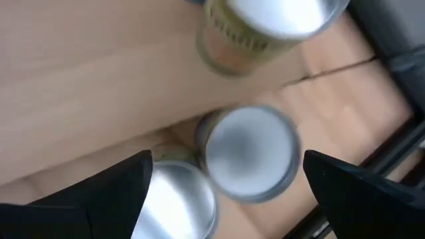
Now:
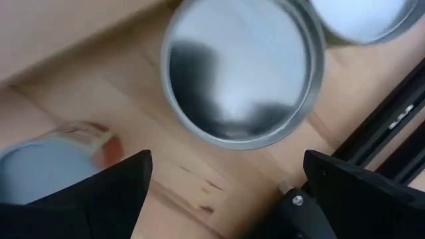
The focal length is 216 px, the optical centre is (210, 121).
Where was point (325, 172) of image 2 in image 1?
on the gripper
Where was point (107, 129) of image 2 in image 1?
hidden
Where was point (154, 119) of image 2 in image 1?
hidden
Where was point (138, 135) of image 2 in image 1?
hidden
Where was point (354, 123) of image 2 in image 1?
[288, 226]
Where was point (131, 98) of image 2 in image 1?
hidden
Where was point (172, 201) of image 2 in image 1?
out of view
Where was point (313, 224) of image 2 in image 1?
out of view
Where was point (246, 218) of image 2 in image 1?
out of view
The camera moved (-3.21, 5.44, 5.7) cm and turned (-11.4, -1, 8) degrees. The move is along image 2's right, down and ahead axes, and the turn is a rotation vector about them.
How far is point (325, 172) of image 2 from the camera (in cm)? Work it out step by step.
Match in image 1: it moves with the camera, so can't triangulate
Depth ≈ 9.0 cm
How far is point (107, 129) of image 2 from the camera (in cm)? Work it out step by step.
Match in image 1: hidden, so can't triangulate
Depth ≈ 17.3 cm
